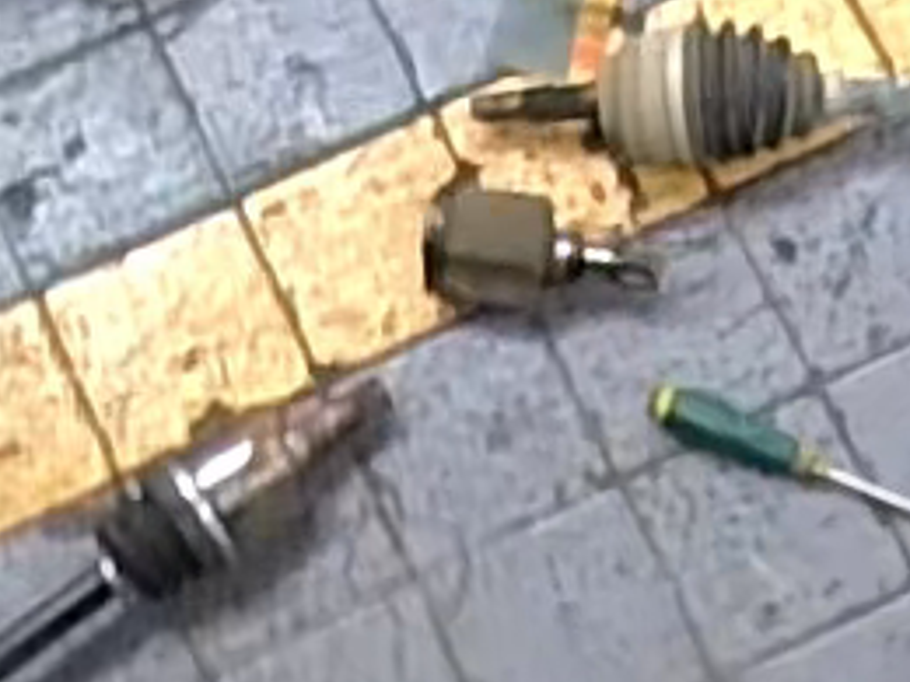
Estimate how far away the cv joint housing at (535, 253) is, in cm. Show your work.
Edge pixels: (421, 257), (654, 265)
Actual size ≈ 16.0 cm
Size in pixels = √((654 − 421)² + (265 − 257)²) = 233 px
Focal length ≈ 1960 px
Depth = focal length × actual size / size in pixels = 1960 × 16.0 / 233 = 134.6 cm
